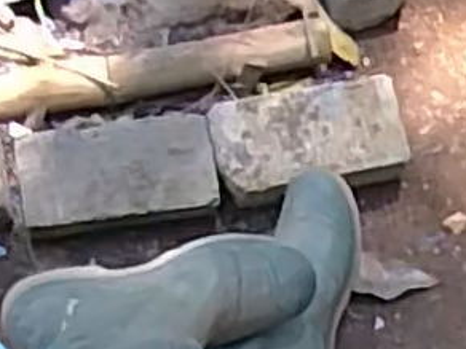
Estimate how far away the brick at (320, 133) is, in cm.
119.9
